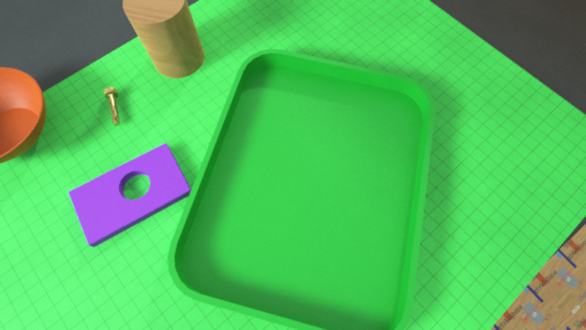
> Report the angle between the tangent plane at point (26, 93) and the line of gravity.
37°
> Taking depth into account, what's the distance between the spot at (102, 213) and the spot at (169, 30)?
0.158 m
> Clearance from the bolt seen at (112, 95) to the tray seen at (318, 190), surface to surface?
0.091 m
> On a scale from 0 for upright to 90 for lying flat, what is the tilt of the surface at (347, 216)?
90°
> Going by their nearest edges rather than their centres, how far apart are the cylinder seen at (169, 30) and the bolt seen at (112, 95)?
0.042 m
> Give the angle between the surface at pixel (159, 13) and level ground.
0°
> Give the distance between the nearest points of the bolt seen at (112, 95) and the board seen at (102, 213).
0.041 m
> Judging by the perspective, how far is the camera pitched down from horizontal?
67°
